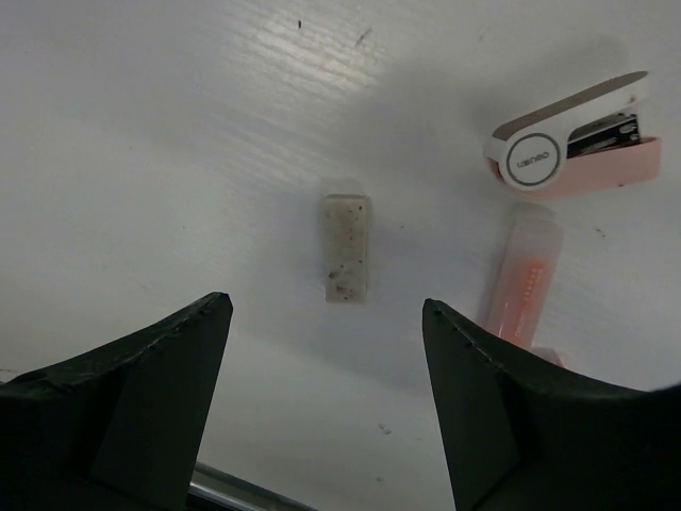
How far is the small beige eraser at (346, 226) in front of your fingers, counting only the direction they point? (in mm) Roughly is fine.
57 millimetres.
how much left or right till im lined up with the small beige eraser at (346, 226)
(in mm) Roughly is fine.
8 millimetres right.
